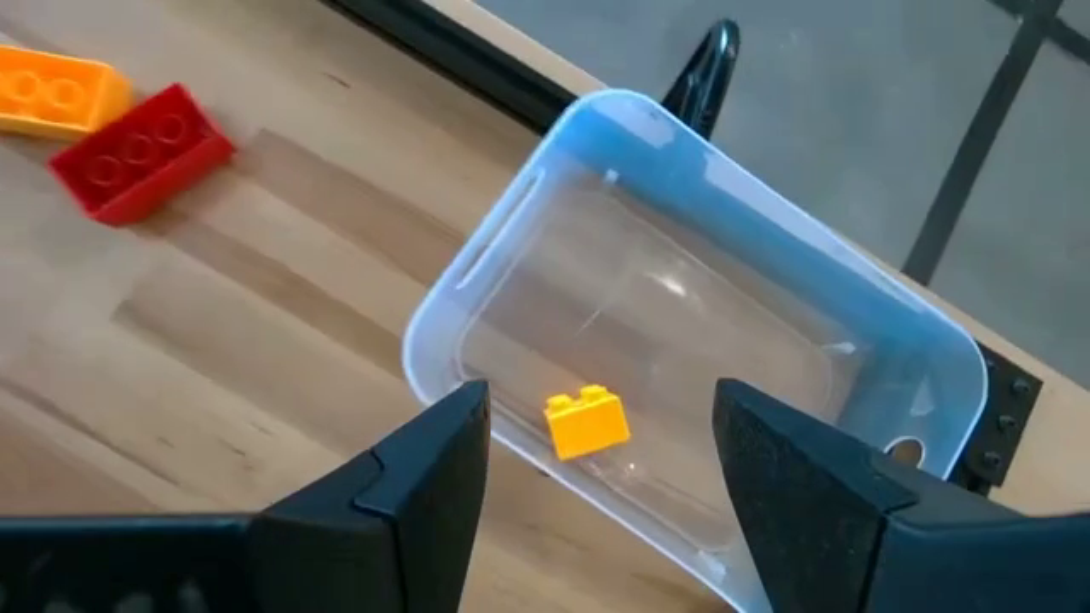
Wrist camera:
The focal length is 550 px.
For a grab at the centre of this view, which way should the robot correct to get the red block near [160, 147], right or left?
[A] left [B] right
A
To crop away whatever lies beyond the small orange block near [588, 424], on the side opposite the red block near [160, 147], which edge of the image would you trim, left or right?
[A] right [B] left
A
